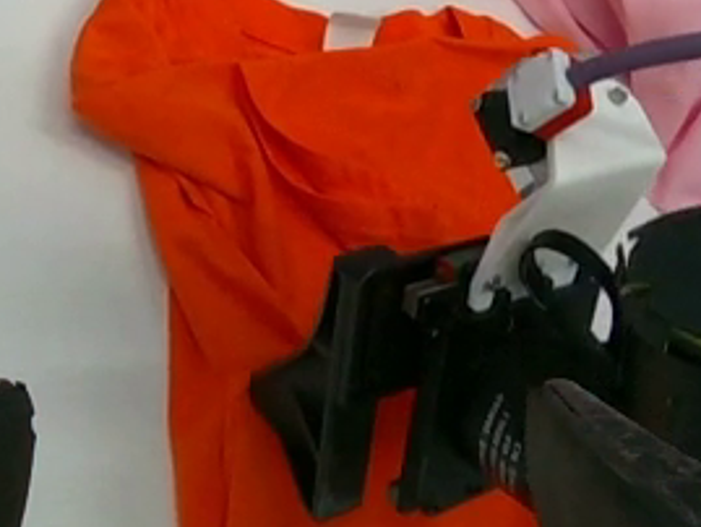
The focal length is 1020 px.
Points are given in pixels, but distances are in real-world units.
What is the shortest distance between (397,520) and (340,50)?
8.99 inches

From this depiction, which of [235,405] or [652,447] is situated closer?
[652,447]

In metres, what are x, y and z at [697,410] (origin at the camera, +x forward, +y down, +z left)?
(0.233, 0.034, -0.079)

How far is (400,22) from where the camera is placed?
0.542 meters

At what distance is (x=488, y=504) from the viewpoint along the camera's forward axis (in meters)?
0.466

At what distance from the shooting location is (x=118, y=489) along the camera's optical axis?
40.3cm

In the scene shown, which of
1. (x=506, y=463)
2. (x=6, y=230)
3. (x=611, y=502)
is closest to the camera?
(x=611, y=502)

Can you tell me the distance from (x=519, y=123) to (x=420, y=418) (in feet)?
0.323

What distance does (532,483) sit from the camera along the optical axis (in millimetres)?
146

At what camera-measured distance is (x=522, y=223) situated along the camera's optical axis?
29.3 cm

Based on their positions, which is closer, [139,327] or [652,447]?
[652,447]

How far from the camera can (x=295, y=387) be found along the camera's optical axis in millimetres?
376

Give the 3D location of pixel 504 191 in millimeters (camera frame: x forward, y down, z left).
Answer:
(541, -38, -81)

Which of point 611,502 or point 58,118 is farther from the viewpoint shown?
point 58,118

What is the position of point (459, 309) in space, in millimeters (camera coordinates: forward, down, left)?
(311, 14, -33)

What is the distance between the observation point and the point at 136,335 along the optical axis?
16.87 inches

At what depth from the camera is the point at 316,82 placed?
0.498 meters

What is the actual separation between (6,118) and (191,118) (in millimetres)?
79

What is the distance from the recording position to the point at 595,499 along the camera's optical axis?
0.371ft

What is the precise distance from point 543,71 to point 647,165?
4.1 cm

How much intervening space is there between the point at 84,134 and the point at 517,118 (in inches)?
8.75

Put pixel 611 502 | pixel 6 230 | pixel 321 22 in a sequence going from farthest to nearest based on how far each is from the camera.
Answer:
pixel 321 22 → pixel 6 230 → pixel 611 502
